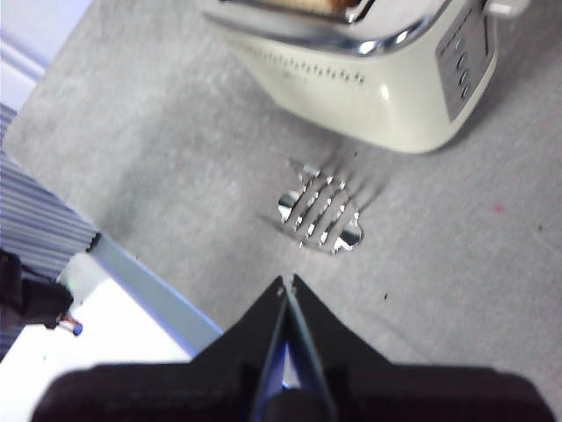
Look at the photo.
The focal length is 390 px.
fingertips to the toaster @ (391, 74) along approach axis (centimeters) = 20
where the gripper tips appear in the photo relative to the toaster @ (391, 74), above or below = below
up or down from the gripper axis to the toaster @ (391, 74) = up
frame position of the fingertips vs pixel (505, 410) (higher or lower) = higher
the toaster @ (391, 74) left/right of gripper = right
